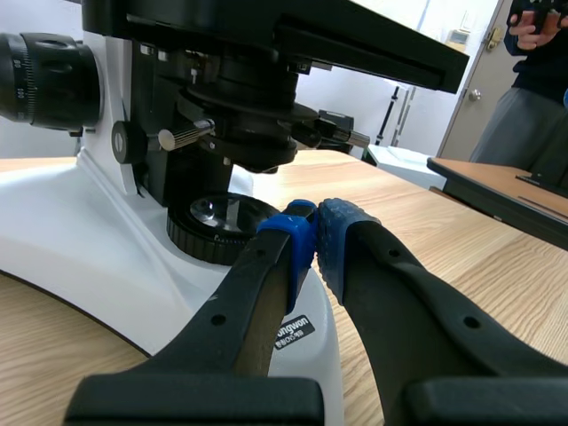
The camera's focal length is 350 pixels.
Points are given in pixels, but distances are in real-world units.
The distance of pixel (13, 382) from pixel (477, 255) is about 45.1 centimetres.
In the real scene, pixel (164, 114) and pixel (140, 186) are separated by 5.8 centimetres, point to point.
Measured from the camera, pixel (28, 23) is 115.3 centimetres away.
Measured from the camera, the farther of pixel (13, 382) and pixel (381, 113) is pixel (381, 113).
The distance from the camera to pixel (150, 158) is 20.1 centimetres.
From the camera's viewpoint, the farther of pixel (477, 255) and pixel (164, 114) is pixel (477, 255).
